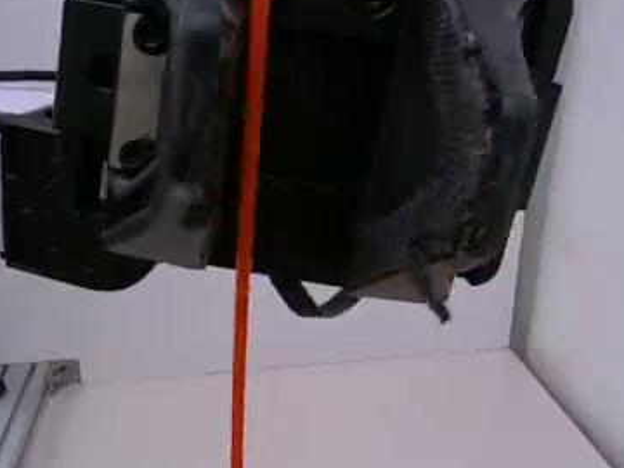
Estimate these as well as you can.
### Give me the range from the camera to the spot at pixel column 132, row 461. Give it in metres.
0.751 metres

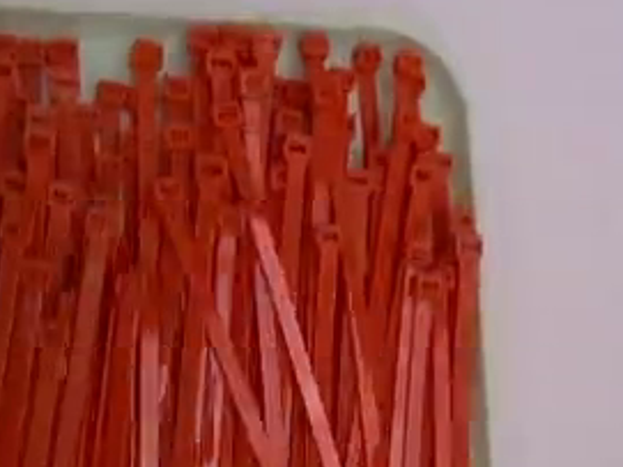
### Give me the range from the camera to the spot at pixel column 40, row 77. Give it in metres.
0.277 metres

